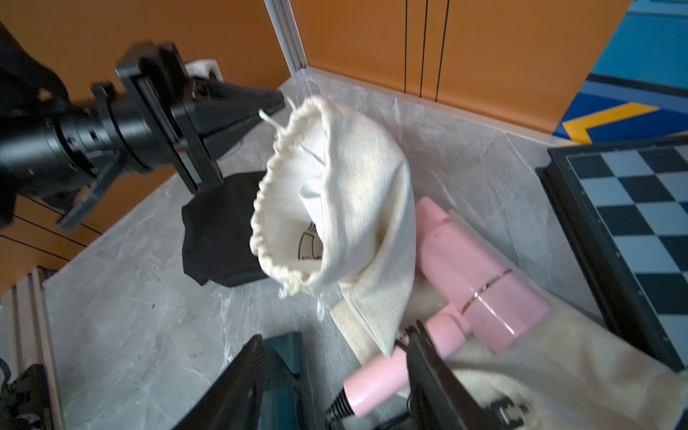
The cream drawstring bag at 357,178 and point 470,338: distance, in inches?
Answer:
8.2 inches
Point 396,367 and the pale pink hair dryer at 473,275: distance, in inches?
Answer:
4.3 inches
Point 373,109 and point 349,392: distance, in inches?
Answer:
17.8 inches
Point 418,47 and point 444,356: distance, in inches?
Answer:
18.5 inches
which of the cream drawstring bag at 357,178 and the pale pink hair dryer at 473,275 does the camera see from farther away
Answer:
The pale pink hair dryer
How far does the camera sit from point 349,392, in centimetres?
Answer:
22.7 centimetres
